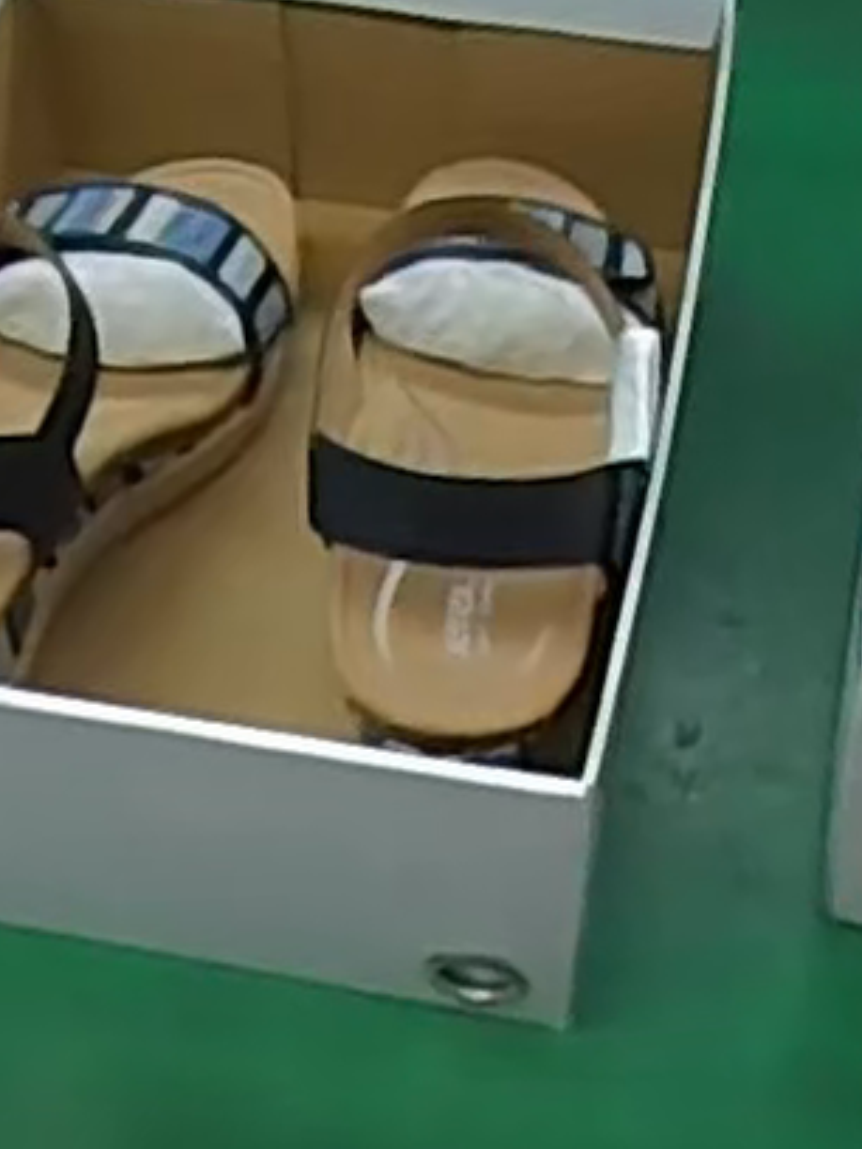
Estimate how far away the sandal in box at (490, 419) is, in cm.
55.4
